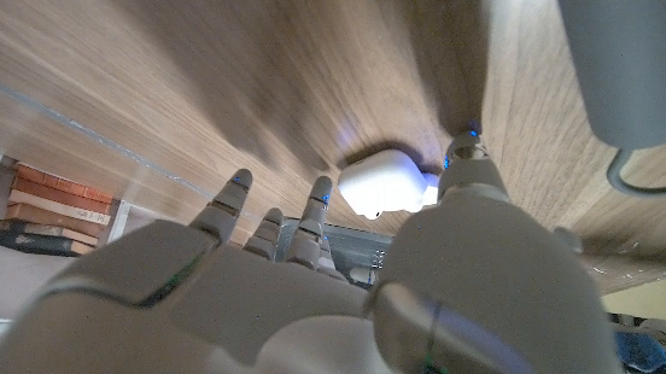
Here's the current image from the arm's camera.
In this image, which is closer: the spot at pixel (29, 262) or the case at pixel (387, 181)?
the case at pixel (387, 181)
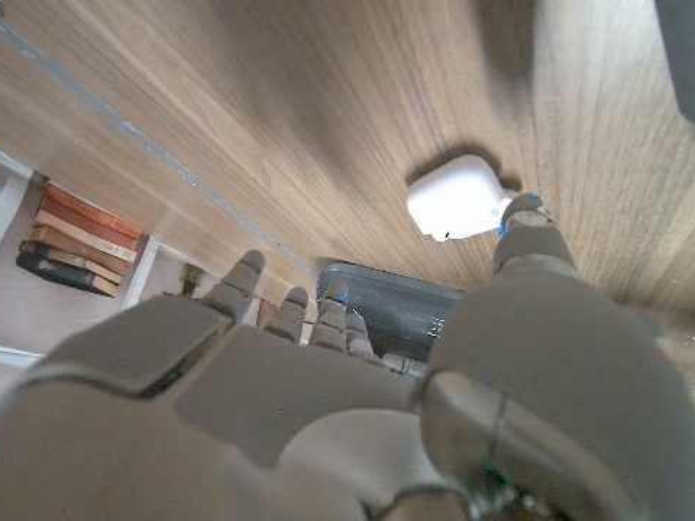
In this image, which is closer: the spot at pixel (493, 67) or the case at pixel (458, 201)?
the spot at pixel (493, 67)
